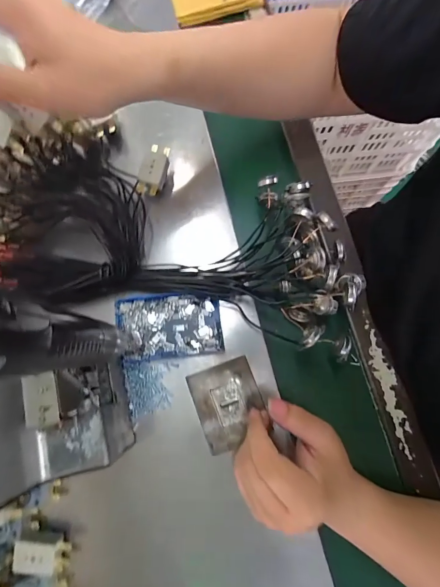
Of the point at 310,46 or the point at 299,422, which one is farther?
the point at 310,46

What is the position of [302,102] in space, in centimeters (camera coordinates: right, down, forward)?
(9.0, -20.8, 34.2)

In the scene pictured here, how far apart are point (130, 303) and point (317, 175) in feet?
0.98

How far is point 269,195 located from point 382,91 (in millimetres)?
139

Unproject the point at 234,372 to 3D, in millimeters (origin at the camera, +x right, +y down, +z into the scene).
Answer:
(15, 79, 312)

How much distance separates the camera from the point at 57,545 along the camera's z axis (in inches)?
11.61

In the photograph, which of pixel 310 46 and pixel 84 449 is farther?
pixel 310 46

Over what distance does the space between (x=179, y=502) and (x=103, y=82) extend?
0.61m

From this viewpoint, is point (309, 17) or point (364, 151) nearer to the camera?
point (309, 17)

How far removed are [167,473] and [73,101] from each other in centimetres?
60.4

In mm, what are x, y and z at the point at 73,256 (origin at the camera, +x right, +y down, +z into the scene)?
(-160, -40, 343)

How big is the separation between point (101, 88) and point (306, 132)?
0.931ft

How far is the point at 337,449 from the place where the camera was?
25.8cm

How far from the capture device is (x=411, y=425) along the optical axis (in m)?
0.34

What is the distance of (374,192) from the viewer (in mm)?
1036

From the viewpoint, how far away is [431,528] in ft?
0.95

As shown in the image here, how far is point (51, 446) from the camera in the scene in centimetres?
25.6

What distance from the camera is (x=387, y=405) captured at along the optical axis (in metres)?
0.35

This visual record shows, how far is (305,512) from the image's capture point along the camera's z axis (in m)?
0.22

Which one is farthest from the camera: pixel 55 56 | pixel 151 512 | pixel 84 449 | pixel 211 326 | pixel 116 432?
pixel 151 512

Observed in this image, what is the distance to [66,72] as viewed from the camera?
22.2 cm

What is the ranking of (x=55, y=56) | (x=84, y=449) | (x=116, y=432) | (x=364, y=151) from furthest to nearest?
(x=364, y=151)
(x=116, y=432)
(x=84, y=449)
(x=55, y=56)

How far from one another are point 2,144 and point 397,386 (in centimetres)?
46.1
